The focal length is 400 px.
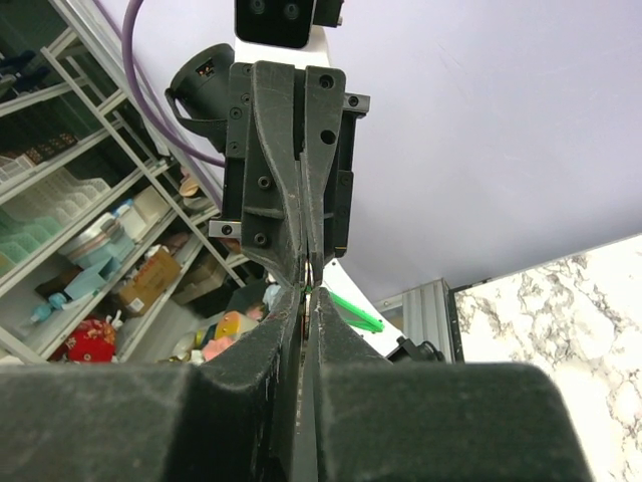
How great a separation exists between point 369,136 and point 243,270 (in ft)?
7.673

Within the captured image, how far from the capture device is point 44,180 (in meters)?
2.265

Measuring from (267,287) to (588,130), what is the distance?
2.248 m

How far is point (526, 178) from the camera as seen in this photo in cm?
68.3

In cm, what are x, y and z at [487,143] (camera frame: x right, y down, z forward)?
(27.5, -16.8, 66.0)

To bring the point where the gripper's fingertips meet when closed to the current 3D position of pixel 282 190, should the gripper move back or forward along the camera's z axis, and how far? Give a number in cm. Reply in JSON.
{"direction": "forward", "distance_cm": 2.2}

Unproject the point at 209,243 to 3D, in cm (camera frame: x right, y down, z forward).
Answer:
(-80.7, 0.2, 277.3)

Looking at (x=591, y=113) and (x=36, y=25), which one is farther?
(x=36, y=25)

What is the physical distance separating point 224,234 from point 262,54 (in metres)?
0.103

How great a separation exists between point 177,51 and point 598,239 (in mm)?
815

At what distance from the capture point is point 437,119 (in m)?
0.652

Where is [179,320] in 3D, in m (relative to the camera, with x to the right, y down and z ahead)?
(-1.071, 0.574, 2.905)

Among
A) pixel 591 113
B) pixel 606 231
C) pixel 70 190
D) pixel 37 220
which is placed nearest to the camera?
pixel 591 113

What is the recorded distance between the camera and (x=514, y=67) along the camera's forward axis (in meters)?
0.587

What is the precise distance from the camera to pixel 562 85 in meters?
0.591

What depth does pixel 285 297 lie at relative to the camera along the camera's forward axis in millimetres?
130

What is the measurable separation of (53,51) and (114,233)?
41.07 inches

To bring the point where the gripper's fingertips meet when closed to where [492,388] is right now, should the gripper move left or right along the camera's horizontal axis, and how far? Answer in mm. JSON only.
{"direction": "right", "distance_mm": 20}

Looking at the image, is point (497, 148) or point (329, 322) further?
point (497, 148)

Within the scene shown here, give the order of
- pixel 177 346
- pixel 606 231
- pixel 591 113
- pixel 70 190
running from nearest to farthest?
pixel 591 113, pixel 606 231, pixel 70 190, pixel 177 346

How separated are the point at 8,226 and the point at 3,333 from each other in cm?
63.6

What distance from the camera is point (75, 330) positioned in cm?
189.0

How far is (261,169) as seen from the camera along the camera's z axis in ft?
0.686

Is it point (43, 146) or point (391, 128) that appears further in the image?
point (43, 146)

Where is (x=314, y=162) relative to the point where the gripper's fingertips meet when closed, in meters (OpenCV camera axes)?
(0.002, -0.057, 0.034)

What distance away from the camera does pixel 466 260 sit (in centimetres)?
80.4

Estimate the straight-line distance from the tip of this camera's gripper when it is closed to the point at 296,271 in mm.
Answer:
10
